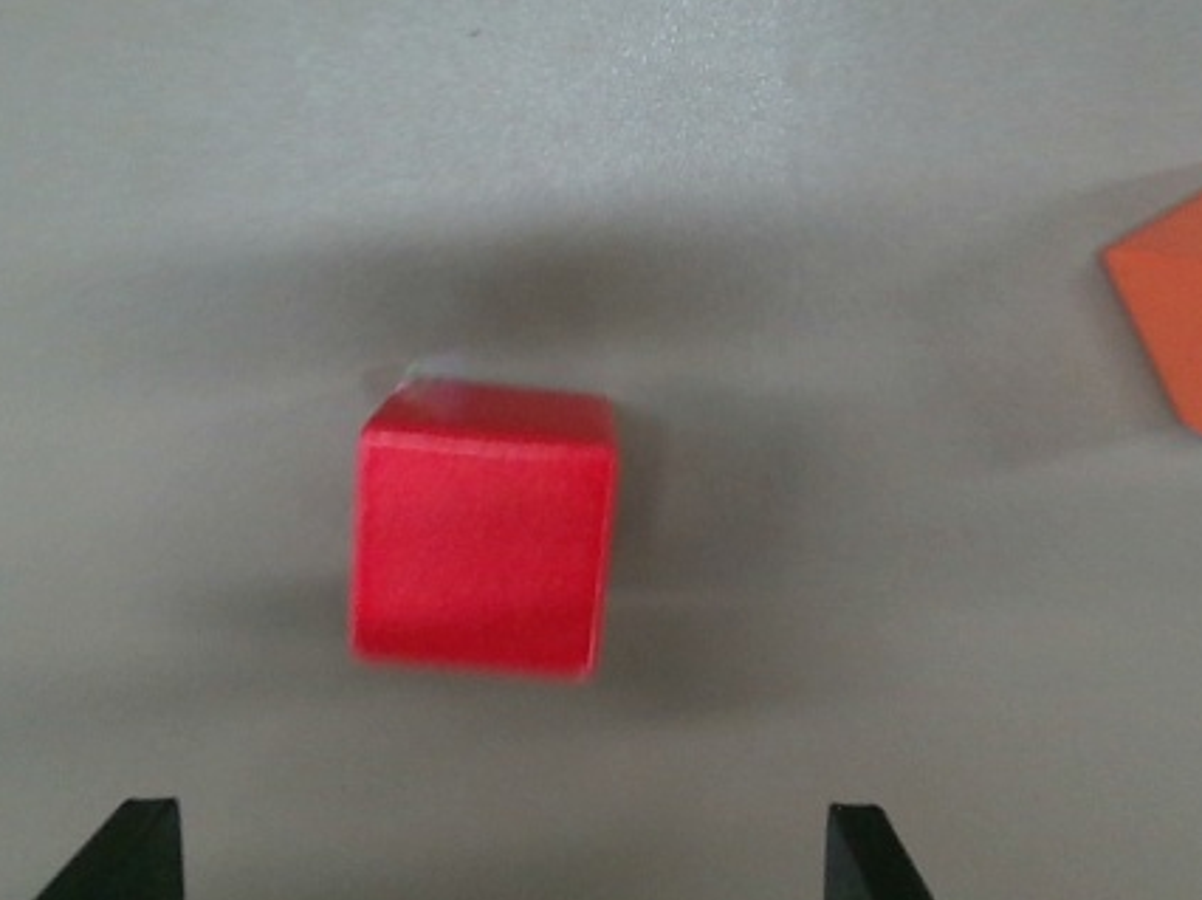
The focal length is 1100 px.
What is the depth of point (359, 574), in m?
0.216
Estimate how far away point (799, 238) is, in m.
0.252
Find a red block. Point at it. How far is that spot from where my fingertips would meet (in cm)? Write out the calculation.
Where the fingertips would meet: at (507, 829), depth ≈ 16.4 cm
Red block: at (489, 481), depth ≈ 21.2 cm
Ahead = object depth - fingertip depth = 21.2 - 16.4 = 4.8 cm
Right of the fingertips ≈ -0.6 cm
Down from the fingertips ≈ -5.0 cm
Straight-line distance = √(ahead² + right² + down²) = √(4.8² + (-0.6)² + (-5.0)²) = 7.0 cm
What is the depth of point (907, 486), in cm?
26.6
